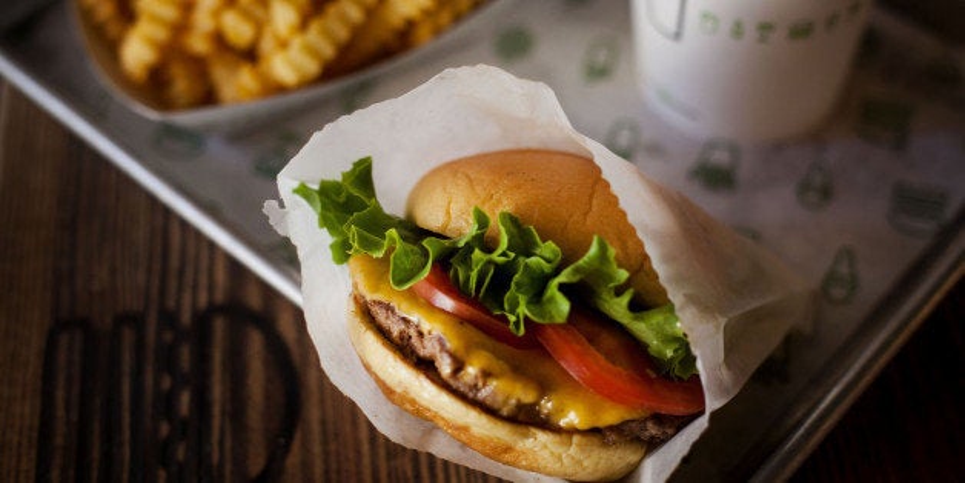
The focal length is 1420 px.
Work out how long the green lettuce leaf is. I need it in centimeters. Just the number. 12
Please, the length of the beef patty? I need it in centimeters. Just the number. 10
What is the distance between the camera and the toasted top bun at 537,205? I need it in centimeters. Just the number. 43
